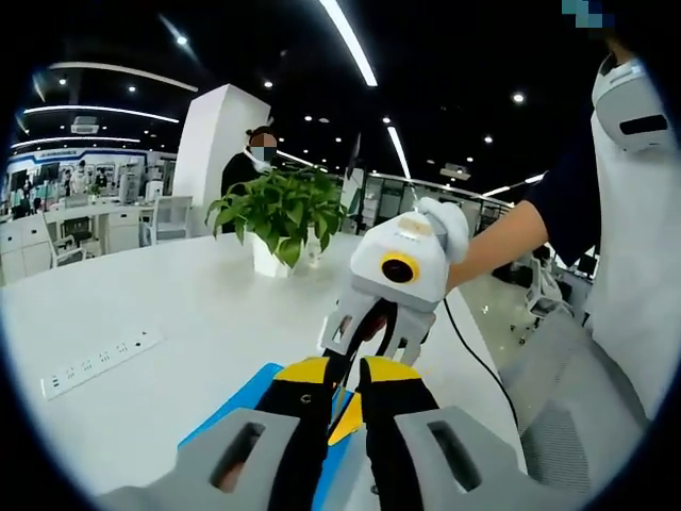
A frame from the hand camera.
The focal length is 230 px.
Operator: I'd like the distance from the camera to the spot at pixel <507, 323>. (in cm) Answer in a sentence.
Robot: As far as I can tell, the spot at pixel <507, 323> is 242.1 centimetres from the camera.
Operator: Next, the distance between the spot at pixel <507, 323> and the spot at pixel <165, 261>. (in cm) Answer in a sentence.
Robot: The actual distance between the spot at pixel <507, 323> and the spot at pixel <165, 261> is close to 351.0 centimetres.
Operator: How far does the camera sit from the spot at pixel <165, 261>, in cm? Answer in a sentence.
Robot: The distance between the lens and the spot at pixel <165, 261> is 57.6 centimetres.
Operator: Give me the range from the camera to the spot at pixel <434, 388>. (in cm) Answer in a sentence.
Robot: The range from the camera to the spot at pixel <434, 388> is 29.1 centimetres.
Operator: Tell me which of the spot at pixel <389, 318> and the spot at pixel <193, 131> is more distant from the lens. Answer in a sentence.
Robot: Of the spot at pixel <389, 318> and the spot at pixel <193, 131>, the one with the larger depth is the spot at pixel <193, 131>.
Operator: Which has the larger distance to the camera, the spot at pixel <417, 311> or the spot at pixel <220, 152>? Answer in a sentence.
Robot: Seen from the camera, of the spot at pixel <417, 311> and the spot at pixel <220, 152> the further one is the spot at pixel <220, 152>.
